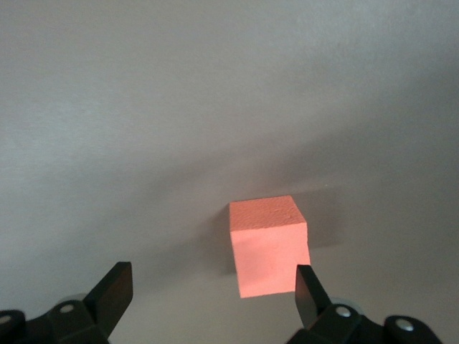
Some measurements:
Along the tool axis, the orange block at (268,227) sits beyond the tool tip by 5 centimetres.
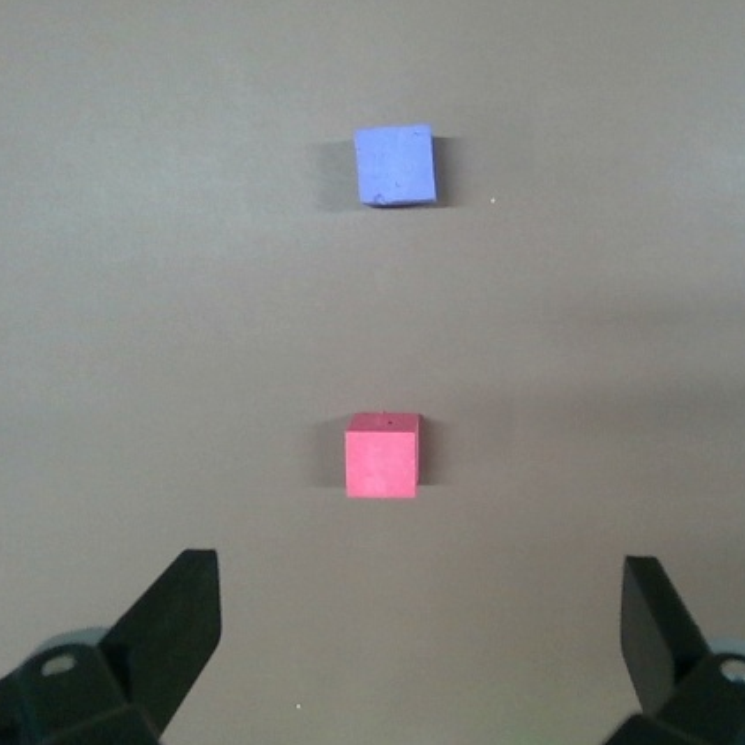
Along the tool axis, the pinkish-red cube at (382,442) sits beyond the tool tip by 42 centimetres.
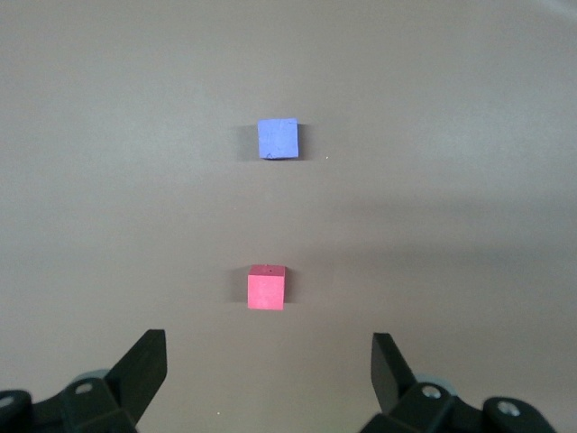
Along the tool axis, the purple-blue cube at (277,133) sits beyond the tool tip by 39 centimetres.
